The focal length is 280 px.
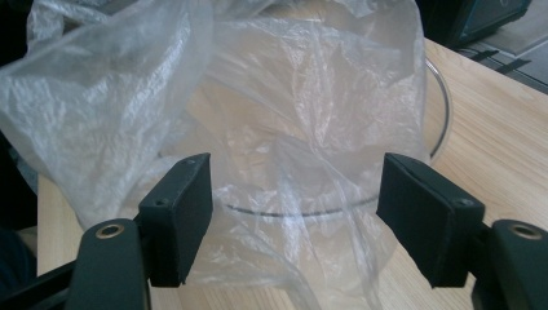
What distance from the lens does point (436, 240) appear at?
73 millimetres

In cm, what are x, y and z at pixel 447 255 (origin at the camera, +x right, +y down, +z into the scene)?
(4.4, 2.6, 7.1)

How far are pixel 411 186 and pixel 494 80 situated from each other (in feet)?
1.329

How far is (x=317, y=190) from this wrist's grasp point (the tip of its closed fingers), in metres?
0.171

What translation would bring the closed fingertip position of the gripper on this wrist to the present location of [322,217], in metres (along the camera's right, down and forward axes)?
(0.037, 0.053, 0.152)

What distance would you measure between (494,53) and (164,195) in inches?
73.62

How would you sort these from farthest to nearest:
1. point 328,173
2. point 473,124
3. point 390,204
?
1. point 473,124
2. point 328,173
3. point 390,204

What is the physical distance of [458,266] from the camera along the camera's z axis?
0.235 feet

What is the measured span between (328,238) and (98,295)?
23.0 centimetres

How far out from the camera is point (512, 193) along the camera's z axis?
0.272 m

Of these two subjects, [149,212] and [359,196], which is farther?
[359,196]

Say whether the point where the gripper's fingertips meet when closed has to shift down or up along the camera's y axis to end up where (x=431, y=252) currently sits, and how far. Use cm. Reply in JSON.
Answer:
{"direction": "down", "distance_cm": 2.0}

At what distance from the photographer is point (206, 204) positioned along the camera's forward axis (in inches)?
3.71

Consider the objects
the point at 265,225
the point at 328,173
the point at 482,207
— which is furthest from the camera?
the point at 328,173

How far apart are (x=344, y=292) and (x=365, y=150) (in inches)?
5.88

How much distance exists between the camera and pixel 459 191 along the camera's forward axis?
2.92 inches

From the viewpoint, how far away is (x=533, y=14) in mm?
1623

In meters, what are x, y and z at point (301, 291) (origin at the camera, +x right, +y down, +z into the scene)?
(0.024, 0.114, 0.234)

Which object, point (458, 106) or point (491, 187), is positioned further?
point (458, 106)

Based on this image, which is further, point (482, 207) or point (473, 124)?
point (473, 124)

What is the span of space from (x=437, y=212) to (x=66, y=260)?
33.5 centimetres

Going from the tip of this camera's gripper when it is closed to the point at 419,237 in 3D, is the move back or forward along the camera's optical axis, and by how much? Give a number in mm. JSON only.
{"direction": "back", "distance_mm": 32}

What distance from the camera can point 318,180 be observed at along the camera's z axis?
11.20 inches

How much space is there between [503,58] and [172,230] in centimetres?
185.4

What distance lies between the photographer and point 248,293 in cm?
23.9

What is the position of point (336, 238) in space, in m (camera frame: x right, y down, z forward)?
(0.058, 0.076, 0.256)

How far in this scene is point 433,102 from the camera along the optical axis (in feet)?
1.184
